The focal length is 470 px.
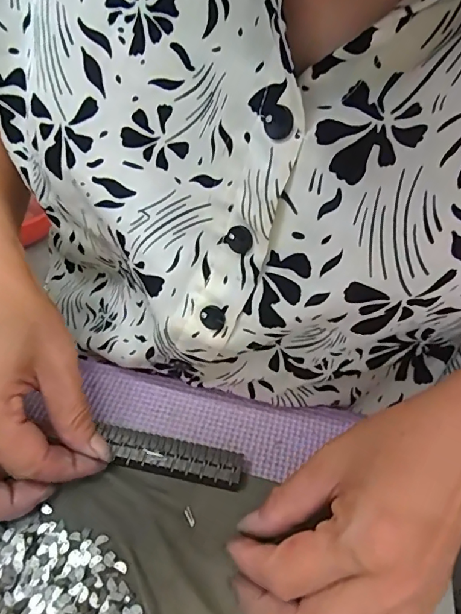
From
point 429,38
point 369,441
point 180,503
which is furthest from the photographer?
point 180,503

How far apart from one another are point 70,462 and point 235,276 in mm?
121

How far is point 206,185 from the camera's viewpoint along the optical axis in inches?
7.98

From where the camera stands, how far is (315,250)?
7.43 inches

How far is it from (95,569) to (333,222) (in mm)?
192

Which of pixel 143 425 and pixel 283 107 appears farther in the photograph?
pixel 143 425

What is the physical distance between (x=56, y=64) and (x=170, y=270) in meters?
0.103

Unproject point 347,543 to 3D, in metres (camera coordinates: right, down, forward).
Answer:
(0.043, 0.086, 0.171)

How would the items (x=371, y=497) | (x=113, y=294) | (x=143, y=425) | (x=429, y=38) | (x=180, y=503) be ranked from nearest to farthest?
(x=429, y=38), (x=371, y=497), (x=180, y=503), (x=143, y=425), (x=113, y=294)

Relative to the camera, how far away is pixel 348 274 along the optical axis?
0.624 ft

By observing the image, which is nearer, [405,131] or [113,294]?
[405,131]

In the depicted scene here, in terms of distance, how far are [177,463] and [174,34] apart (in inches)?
7.99

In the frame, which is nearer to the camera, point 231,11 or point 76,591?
point 231,11

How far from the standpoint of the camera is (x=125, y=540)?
22.9 centimetres

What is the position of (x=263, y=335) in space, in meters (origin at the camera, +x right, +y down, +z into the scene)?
(0.015, 0.013, 0.217)

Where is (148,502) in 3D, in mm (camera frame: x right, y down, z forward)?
(-42, 101, 241)

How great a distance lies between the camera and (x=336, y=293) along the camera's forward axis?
194 millimetres

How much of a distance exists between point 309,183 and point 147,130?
7.7 centimetres

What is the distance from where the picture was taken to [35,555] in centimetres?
22.1

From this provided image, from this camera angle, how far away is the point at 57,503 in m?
0.239

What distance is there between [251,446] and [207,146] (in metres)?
0.169

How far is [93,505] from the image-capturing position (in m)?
0.239

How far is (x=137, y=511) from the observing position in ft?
0.781
